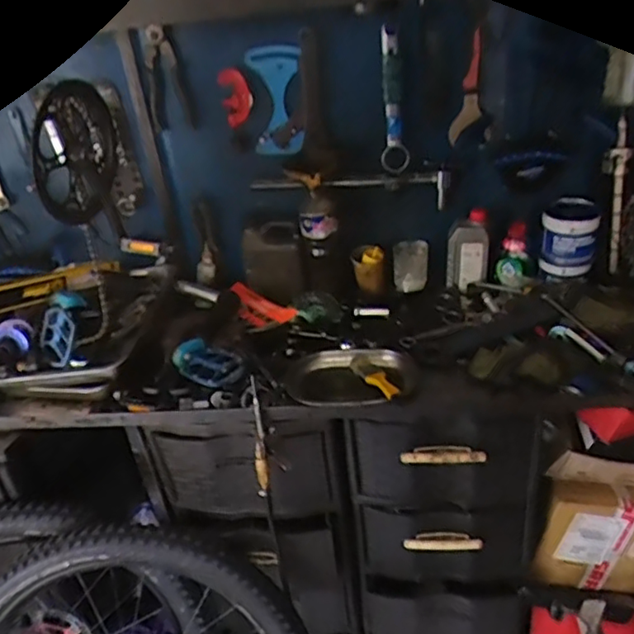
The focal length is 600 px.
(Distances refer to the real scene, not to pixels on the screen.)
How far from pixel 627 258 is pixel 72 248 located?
115.5cm

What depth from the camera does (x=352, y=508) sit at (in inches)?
45.05

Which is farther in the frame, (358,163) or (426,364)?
(358,163)

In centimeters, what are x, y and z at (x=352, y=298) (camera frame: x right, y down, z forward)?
(7.5, -3.9, 125.8)

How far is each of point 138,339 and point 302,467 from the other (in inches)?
14.78

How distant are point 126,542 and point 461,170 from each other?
935 mm

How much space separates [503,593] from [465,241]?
0.710 metres

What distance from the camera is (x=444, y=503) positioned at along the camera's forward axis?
43.48 inches

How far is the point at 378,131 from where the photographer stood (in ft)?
3.781

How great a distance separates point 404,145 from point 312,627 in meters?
1.046

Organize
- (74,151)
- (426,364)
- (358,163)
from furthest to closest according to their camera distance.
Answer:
(358,163), (426,364), (74,151)

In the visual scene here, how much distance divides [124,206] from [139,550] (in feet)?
2.205

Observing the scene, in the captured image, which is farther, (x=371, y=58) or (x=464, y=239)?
(x=464, y=239)

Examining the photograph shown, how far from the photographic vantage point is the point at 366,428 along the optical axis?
1.035 meters

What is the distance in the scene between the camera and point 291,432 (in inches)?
40.07

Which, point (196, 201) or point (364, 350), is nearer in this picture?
point (364, 350)

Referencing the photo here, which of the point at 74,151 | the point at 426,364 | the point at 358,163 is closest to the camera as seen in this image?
the point at 74,151

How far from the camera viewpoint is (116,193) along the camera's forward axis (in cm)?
124.1

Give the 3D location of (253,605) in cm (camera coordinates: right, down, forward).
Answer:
(-11.4, 52.2, 108.7)

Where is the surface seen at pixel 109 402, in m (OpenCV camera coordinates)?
(-0.362, 0.149, 1.048)

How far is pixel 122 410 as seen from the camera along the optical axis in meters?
1.031

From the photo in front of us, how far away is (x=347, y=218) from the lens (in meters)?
1.201

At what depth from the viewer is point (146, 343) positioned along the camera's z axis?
3.562 ft
